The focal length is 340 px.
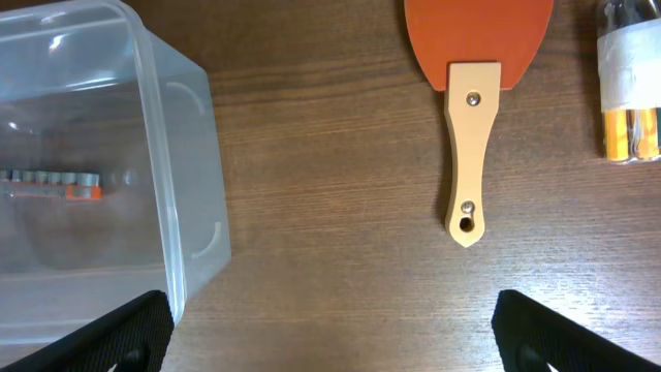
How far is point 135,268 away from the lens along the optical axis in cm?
29.7

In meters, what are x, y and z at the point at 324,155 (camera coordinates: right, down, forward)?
(-0.002, -0.023, 0.266)

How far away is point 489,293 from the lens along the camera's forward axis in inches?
10.18

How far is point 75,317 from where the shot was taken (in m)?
0.31

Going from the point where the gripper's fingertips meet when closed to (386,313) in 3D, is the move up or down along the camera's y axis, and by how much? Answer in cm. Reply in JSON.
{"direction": "down", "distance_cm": 6.9}

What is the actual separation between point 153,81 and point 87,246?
21.2 centimetres

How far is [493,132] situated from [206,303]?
27.3 centimetres

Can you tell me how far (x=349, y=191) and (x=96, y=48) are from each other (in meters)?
0.22

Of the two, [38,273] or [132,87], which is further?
[38,273]

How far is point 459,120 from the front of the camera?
236 millimetres

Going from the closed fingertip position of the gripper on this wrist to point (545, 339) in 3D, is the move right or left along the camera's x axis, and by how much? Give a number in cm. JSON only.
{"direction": "right", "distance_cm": 4.7}

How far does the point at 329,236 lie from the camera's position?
27.1 cm

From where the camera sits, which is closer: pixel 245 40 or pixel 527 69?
pixel 527 69

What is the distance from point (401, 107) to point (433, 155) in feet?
0.14

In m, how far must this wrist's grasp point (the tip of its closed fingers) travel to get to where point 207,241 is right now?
0.18

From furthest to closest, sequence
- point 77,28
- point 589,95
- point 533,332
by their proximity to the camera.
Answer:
point 589,95, point 77,28, point 533,332

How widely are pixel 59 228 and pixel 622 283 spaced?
468 millimetres

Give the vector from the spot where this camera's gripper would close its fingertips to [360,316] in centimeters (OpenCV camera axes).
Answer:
(2.8, 7.3, 17.9)

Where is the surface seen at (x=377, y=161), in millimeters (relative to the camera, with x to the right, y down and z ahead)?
(39, -18, 261)

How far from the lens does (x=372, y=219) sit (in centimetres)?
26.5

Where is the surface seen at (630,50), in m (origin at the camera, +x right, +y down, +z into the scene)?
(0.189, -0.084, 0.208)

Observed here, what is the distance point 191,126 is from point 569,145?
27.8 centimetres

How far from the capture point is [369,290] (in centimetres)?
27.1

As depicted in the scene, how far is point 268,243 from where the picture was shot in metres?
0.28

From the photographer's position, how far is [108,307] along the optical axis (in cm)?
30.4

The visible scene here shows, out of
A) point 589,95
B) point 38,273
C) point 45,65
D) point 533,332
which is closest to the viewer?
point 533,332

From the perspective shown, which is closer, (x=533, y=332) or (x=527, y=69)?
(x=533, y=332)
